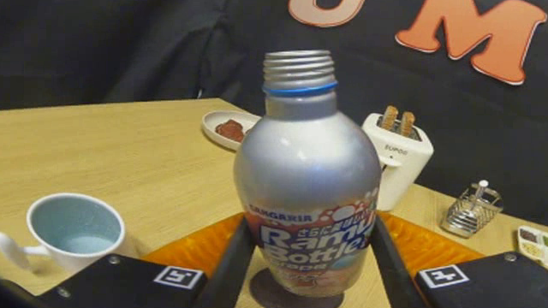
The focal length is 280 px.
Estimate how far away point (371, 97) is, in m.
0.710
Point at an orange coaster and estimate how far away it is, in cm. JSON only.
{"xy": [427, 245], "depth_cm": 10.2}
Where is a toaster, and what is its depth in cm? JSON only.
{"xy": [398, 156], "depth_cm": 42.9}
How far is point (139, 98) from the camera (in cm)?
71.0
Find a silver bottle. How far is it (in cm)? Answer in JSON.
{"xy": [307, 195], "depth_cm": 9.7}
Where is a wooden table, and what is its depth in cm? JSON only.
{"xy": [110, 159], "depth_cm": 33.5}
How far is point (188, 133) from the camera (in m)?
0.530
